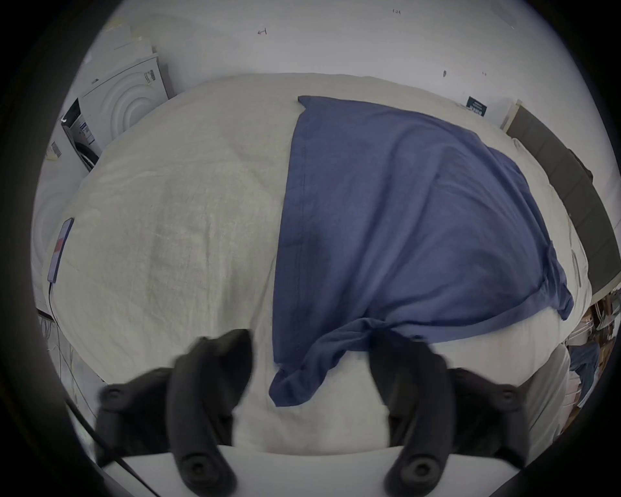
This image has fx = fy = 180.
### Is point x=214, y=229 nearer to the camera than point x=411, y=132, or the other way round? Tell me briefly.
Point x=214, y=229, by the look of it.

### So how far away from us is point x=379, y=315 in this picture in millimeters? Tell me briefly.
About 143 mm from the camera.

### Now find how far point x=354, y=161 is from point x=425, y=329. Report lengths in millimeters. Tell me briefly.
approx 207 mm

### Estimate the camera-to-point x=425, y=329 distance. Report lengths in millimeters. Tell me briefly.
About 133 mm.

